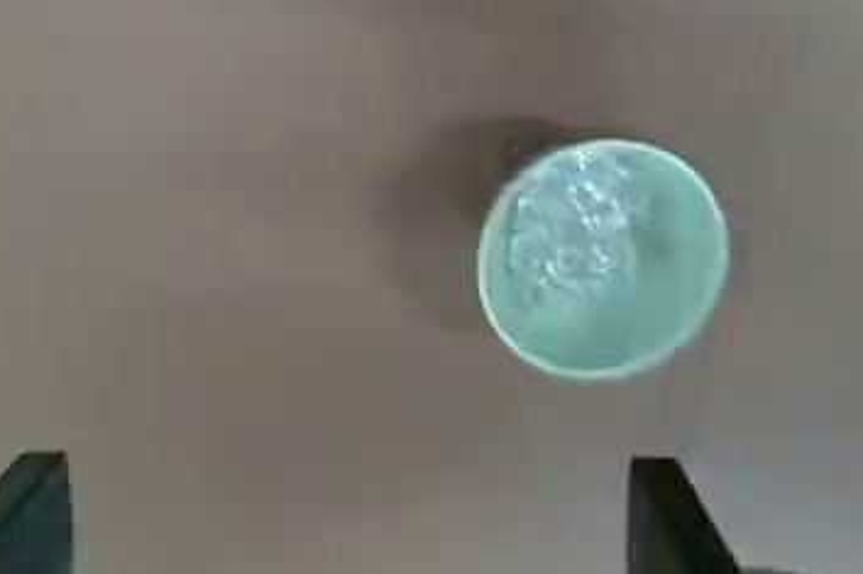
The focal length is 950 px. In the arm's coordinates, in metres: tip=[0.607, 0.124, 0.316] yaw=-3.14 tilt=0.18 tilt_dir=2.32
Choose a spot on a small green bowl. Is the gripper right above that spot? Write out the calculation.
Small green bowl: at (658, 311)
Where the gripper would land: (320, 103)
Offset right in the picture ≈ 0.170 m
Offset up in the picture ≈ -0.110 m
Picture right, in the arm's axes = (cos(yaw), sin(yaw)) = (cos(-3.14), sin(-3.14)) = (-1.000, -0.002)
Picture up, in the arm's axes = (-sin(yaw), cos(yaw)) = (0.002, -1.000)
Move = offset right · picture right + offset up · picture up = 0.170 · (-1.000, -0.002) + (-0.110) · (0.002, -1.000) = (-0.170, 0.110) m
Goal = tip + move = (0.607, 0.124) + (-0.170, 0.110) = (0.437, 0.234) m
Distance to move = √((-0.170)² + 0.110²) = 0.202 m
Lined up (within 0.02 m)? 0.202 ≥ 0.02, so no
